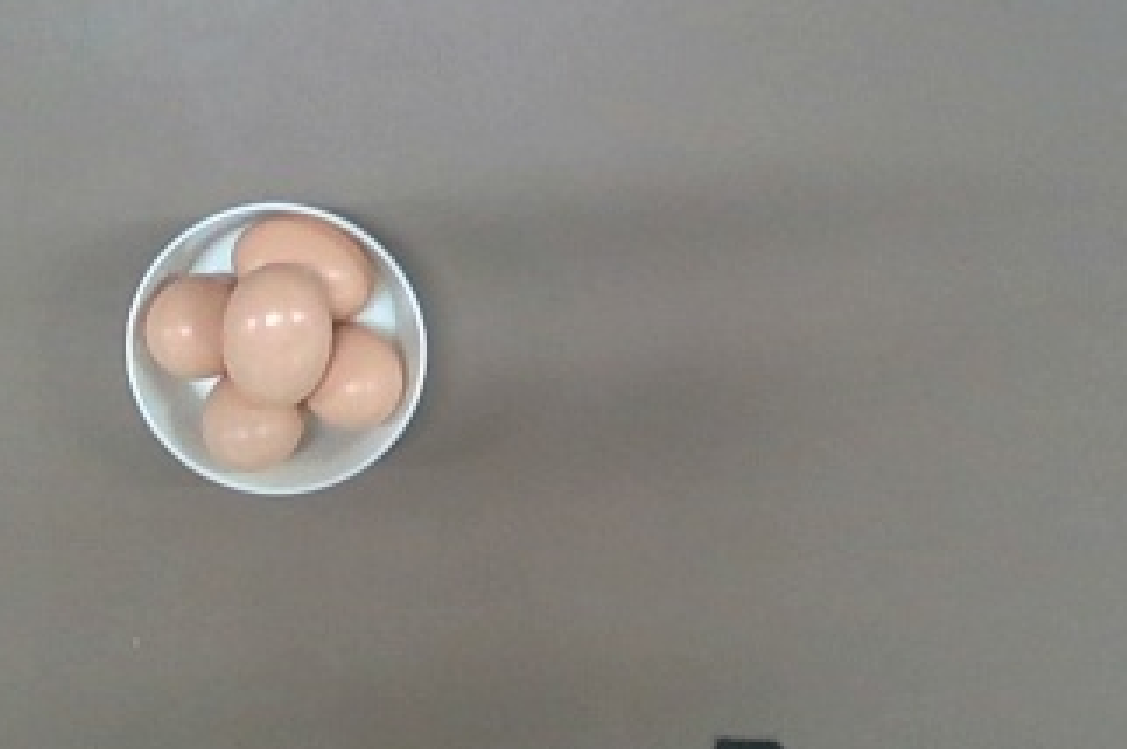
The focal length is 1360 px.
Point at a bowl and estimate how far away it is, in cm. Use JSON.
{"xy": [330, 453], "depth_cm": 55.6}
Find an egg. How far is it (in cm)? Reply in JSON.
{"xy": [285, 236], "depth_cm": 53.6}
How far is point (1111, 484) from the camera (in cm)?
60.3
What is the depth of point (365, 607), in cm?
61.0
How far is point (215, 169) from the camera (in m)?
0.57
